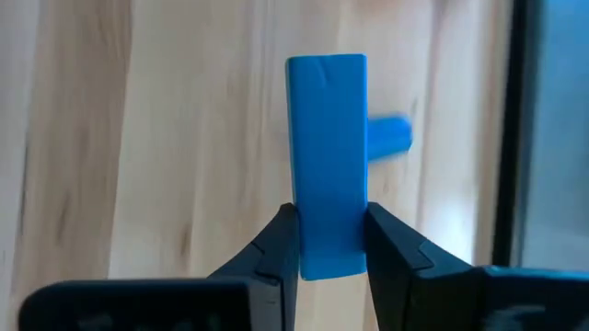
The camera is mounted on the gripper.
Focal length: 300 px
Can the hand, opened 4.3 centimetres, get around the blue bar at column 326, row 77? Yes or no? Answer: Yes.
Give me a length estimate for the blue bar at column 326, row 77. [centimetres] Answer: Somewhere around 7.4 centimetres.
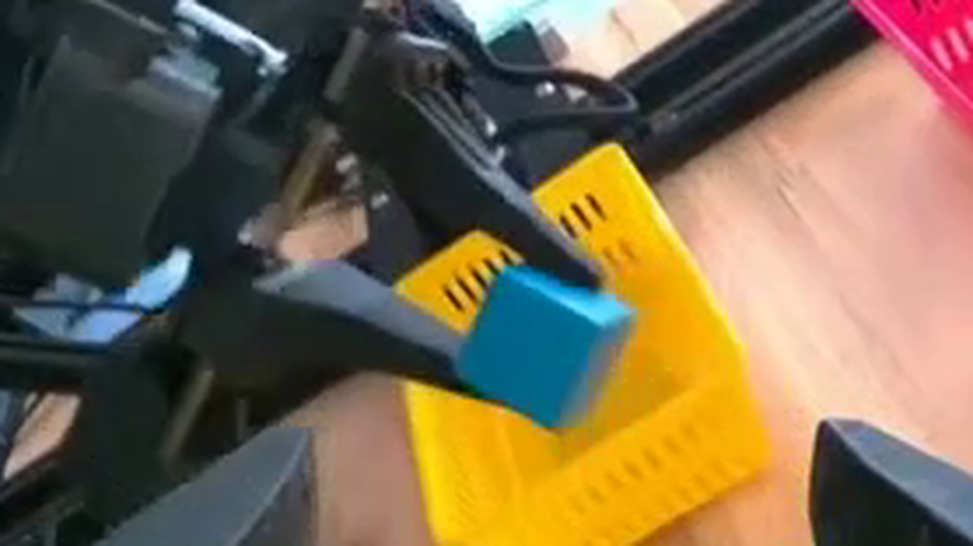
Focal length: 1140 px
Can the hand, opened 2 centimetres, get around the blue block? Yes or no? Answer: No.
